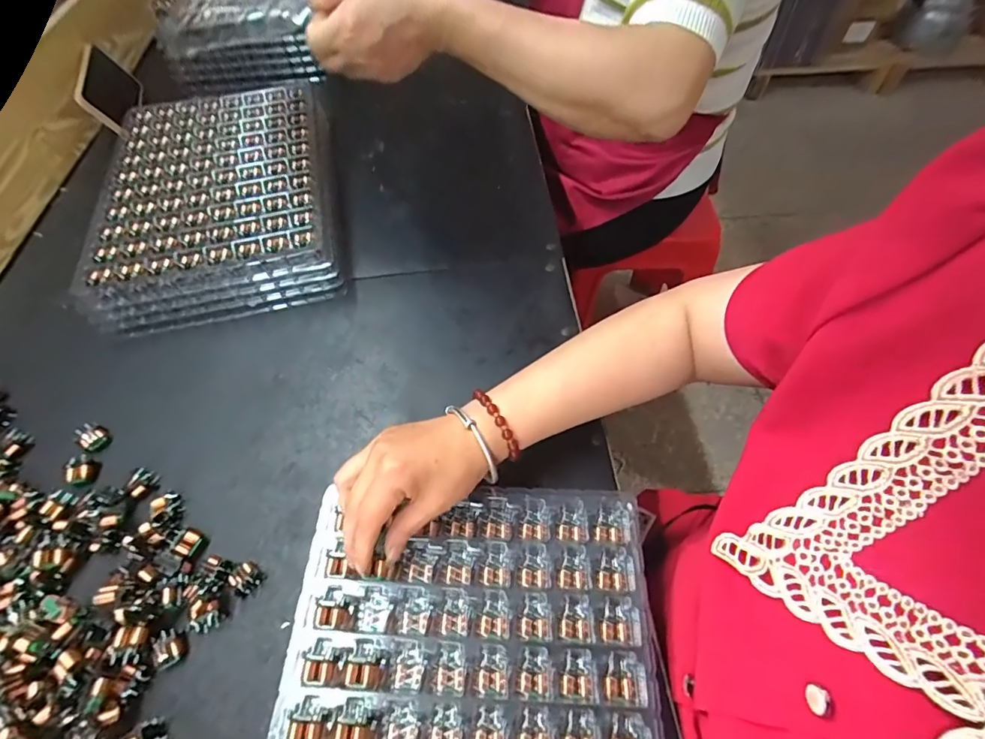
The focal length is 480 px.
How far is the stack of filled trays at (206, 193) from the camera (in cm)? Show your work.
Endpoints: (73, 274), (344, 274)
Real size ≈ 32.7 cm
Size in the image = 344 − 73 = 271 px
Distance = focal length × real size ÷ size in the image = 480 × 32.7 ÷ 271 = 57.9 cm
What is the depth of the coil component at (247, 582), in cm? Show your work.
Endpoints: (233, 592), (259, 567)
Real size ≈ 2.8 cm
Size in the image = √((259 − 233)² + (592 − 567)²) = 36 px
Distance = focal length × real size ÷ size in the image = 480 × 2.8 ÷ 36 = 37.3 cm
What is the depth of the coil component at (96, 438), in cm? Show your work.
Endpoints: (75, 438), (112, 438)
Real size ≈ 3.4 cm
Size in the image = 112 − 75 = 37 px
Distance = focal length × real size ÷ size in the image = 480 × 3.4 ÷ 37 = 44.1 cm
